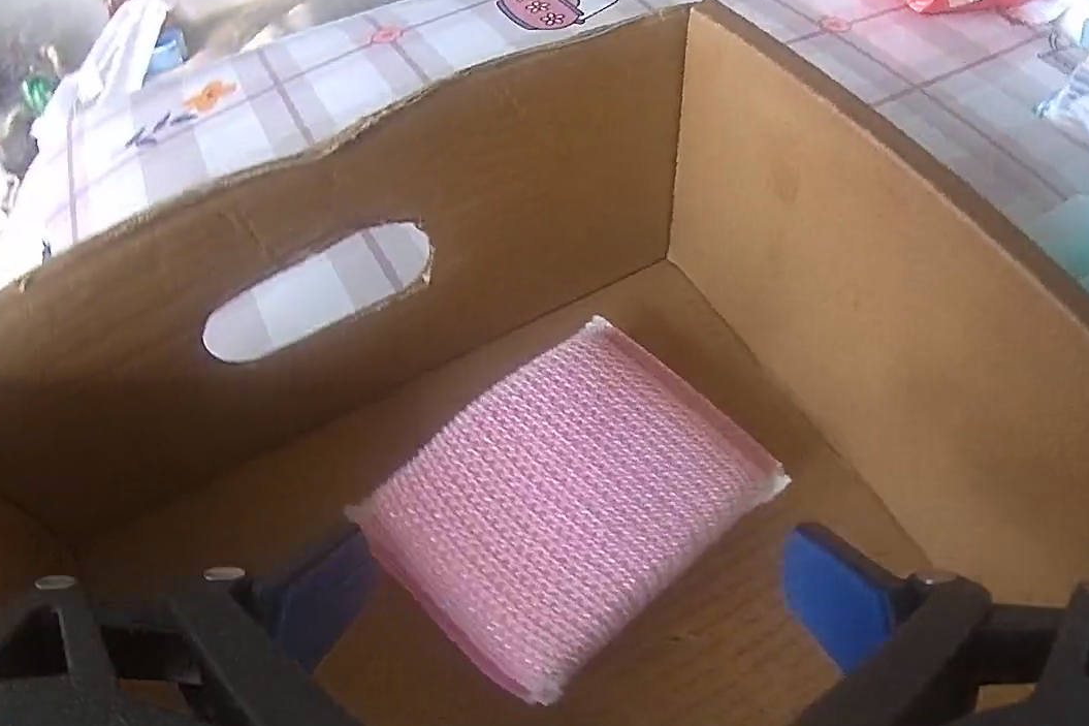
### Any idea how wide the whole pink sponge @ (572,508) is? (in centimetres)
10.8 centimetres

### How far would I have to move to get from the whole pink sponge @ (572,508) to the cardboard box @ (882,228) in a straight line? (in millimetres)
120 millimetres

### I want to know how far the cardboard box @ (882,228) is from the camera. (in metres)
0.191 metres

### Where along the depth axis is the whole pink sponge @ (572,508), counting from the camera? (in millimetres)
228 millimetres

